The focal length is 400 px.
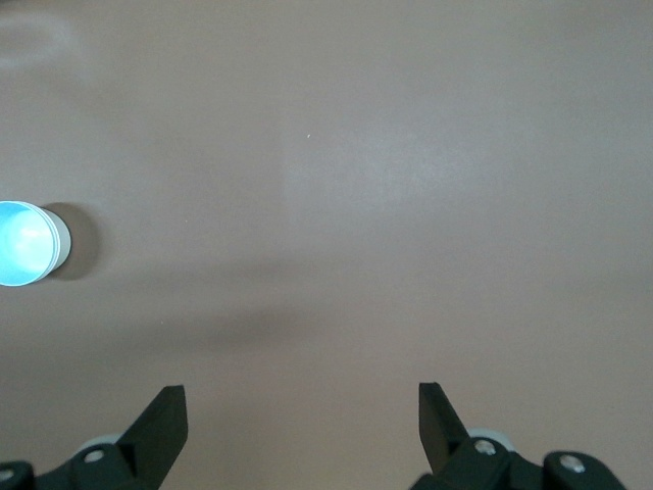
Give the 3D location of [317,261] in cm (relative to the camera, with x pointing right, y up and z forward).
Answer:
(-1.7, -2.4, 61.8)

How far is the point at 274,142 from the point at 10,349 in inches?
21.54

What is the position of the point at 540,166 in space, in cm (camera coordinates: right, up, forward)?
(32.4, 12.2, 60.1)

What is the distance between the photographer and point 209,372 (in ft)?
2.10

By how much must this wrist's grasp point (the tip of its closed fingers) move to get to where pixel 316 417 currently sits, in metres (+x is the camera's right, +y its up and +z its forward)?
(-0.009, -0.220, 0.482)

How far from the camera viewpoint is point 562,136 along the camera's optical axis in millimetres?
596

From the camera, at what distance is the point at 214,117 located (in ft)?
1.96

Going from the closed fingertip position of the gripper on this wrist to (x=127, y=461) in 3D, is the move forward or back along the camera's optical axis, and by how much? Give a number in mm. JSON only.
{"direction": "back", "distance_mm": 56}

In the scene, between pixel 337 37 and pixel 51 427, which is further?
pixel 51 427

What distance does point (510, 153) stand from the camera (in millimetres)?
599

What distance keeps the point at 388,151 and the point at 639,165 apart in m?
0.39

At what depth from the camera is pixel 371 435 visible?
0.65 m

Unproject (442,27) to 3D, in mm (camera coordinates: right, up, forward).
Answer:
(168, 325, 580)

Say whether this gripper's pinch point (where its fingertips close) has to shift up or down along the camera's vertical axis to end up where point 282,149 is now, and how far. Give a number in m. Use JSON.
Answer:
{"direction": "up", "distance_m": 0.207}

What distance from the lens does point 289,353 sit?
0.64 meters

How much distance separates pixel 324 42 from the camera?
0.58 metres

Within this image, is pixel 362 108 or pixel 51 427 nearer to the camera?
pixel 362 108

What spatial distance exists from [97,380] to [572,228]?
0.80 m

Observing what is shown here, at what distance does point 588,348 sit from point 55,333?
86.2 cm

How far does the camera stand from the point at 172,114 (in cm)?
59.6

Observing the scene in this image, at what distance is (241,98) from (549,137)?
47.1 cm

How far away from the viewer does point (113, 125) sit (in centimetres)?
59.8

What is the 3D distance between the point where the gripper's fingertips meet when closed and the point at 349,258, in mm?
457

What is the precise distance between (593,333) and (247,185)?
59.7 cm
